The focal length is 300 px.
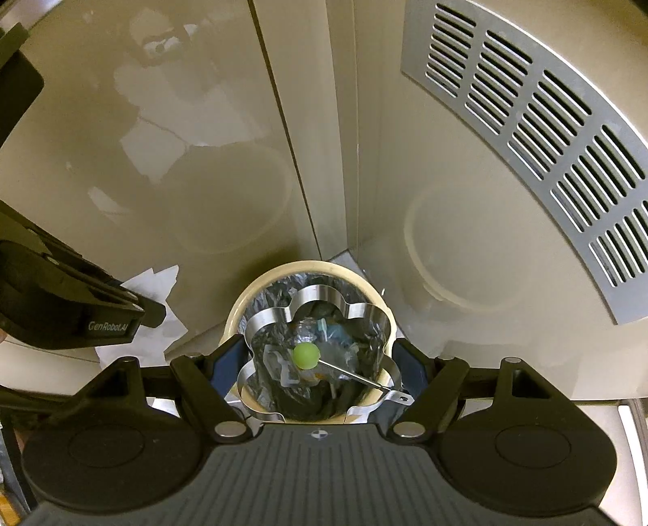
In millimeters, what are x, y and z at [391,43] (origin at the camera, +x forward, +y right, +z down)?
(178, 51, -175)

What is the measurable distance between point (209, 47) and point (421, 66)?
0.561 feet

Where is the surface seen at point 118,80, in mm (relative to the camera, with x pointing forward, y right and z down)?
(162, -164, -154)

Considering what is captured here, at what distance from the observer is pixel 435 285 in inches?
14.54

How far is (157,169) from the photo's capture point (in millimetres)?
265

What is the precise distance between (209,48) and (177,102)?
5.7cm

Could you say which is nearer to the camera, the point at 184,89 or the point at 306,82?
the point at 184,89

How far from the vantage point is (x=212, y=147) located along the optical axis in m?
0.286

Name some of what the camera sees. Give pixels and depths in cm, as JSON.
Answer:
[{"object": "beige cabinet panels", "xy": [203, 121], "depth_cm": 25.2}, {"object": "grey slotted vent grille", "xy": [527, 142], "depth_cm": 13.0}]

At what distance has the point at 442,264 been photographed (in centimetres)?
32.1

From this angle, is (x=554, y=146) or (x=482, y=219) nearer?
(x=554, y=146)

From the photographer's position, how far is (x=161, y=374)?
0.265 ft

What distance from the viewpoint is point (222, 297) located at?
57.9cm

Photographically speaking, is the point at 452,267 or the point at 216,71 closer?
the point at 216,71

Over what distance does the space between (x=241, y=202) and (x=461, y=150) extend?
0.954ft

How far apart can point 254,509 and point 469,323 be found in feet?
1.127

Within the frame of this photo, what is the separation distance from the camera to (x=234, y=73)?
224 millimetres

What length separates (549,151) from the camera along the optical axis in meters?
0.119
